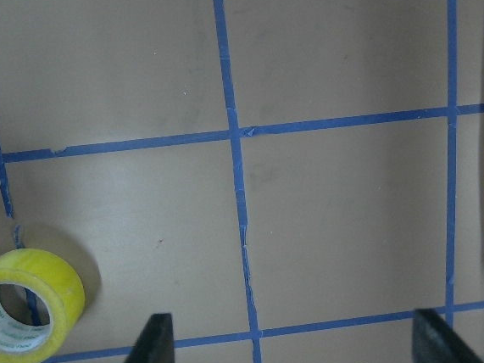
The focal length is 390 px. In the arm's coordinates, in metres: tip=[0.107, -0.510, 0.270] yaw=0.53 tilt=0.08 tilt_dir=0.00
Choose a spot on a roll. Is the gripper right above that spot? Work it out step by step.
Roll: at (31, 308)
Where the gripper would land: (256, 195)
Error right in the picture: about -0.258 m
Error up in the picture: about -0.124 m
Picture right, in the arm's axes = (cos(yaw), sin(yaw)) = (cos(0.53), sin(0.53)) = (0.863, 0.506)
Picture up, in the arm's axes = (-sin(yaw), cos(yaw)) = (-0.506, 0.863)
Move = error right * picture right + error up * picture up = -0.258 * (0.863, 0.506) + (-0.124) * (-0.506, 0.863) = (-0.160, -0.238) m
Target = tip + move = (0.107, -0.510) + (-0.160, -0.238) = (-0.053, -0.748) m
Length of the move = sqrt((-0.160)^2 + (-0.238)^2) = 0.287 m
Lined up (within 0.02 m)? 0.287 >= 0.02, so no
